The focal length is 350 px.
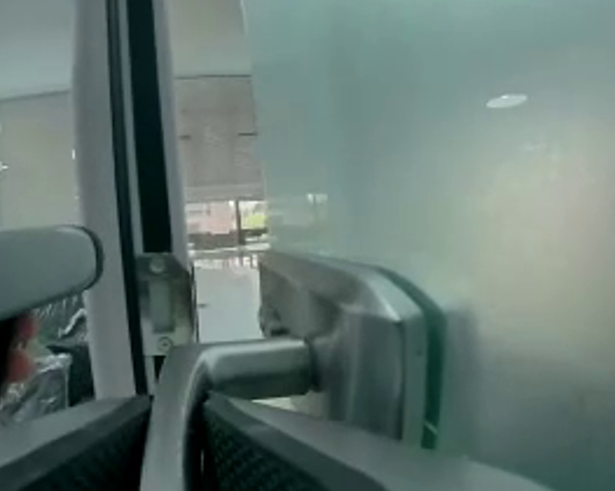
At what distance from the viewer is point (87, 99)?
0.195 m

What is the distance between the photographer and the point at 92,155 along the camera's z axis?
0.201 m

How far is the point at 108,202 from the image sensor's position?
0.691 ft

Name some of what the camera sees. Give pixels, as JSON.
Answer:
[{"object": "backplate", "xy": [372, 340]}]

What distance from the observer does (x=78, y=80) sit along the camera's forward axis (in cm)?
19.2
